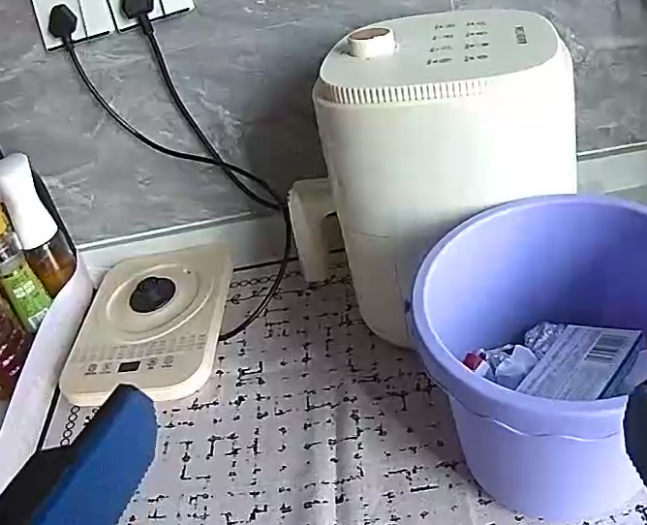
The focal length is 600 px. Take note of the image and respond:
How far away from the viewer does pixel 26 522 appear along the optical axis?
75mm

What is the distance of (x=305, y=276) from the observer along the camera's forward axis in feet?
2.038

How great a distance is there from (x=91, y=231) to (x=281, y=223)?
0.821 ft

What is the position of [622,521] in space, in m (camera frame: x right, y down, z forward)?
(0.205, 0.189, 0.355)

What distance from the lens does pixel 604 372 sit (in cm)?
34.7

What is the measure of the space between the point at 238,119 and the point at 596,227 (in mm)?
400

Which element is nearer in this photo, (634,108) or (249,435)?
(249,435)

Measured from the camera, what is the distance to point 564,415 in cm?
26.0

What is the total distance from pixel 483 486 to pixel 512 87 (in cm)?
28.1

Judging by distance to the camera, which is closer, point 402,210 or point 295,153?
point 402,210

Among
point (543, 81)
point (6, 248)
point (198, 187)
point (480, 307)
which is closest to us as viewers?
point (543, 81)

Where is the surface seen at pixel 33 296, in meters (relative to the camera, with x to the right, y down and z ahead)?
(-0.338, 0.045, 0.635)

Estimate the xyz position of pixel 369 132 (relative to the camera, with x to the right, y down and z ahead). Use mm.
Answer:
(32, -91, 409)

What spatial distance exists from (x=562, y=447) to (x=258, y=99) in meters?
0.476

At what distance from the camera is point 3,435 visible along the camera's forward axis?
511mm

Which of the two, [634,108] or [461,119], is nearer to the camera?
[461,119]

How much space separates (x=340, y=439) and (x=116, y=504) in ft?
1.307

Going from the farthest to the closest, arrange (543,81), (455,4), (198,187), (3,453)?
1. (198,187)
2. (455,4)
3. (3,453)
4. (543,81)

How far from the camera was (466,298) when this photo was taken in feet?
1.357

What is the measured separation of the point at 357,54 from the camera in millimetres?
454

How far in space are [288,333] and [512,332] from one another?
238mm

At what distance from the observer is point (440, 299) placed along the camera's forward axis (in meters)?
0.384

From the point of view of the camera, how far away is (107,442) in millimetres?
100
